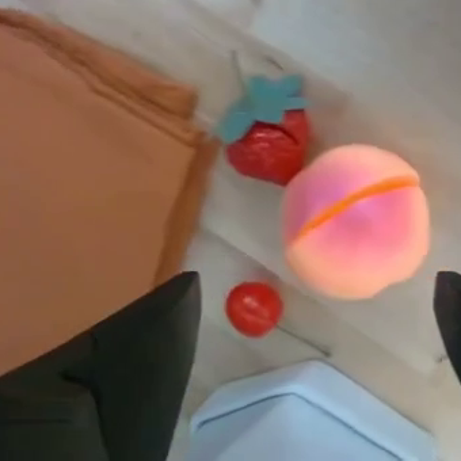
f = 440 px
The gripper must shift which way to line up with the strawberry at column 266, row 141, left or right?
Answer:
Left!
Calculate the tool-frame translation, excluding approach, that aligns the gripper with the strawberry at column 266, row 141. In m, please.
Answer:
The gripper should go 0.018m left and 0.026m up.
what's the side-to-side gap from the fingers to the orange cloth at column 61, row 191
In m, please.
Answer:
0.120m left.
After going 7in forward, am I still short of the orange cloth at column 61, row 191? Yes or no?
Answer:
no
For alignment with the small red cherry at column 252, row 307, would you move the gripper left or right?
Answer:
Left, I think.
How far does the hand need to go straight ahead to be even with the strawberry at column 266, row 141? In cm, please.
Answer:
5.5cm along the approach axis.
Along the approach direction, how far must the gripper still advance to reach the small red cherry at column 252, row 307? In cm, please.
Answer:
7.2cm in the pointing direction.
